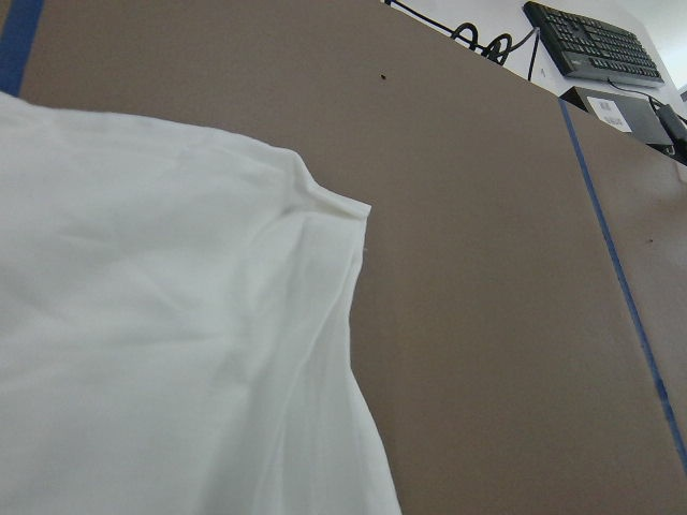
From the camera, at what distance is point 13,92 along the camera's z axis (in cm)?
18.1

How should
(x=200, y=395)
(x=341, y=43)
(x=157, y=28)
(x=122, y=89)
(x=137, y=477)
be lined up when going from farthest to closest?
1. (x=341, y=43)
2. (x=157, y=28)
3. (x=122, y=89)
4. (x=200, y=395)
5. (x=137, y=477)

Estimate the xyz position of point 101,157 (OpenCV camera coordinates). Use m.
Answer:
(-0.093, -0.038, 0.190)

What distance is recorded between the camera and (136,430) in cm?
15.6

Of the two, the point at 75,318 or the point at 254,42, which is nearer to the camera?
the point at 75,318

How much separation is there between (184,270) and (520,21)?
0.77 meters

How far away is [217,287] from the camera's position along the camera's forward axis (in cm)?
19.3

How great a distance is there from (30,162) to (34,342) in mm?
66

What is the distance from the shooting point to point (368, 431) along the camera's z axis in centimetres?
20.1

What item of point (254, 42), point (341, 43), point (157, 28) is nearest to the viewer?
point (157, 28)

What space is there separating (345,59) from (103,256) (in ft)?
0.65

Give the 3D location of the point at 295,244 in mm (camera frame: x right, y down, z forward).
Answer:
(-22, -5, 223)

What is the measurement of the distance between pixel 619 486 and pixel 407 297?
0.17 meters

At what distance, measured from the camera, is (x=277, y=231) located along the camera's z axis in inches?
8.68

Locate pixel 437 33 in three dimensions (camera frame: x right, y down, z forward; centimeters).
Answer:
(7.2, -17.3, 38.5)

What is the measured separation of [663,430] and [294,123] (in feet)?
1.00

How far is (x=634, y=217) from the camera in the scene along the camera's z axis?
44.5 cm

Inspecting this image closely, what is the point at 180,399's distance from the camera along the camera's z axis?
168 millimetres

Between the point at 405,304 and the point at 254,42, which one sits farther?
the point at 254,42

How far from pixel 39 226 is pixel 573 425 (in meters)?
0.28

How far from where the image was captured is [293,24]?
29.1cm

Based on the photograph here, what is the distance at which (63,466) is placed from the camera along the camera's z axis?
0.466 ft

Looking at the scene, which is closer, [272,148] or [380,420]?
[380,420]
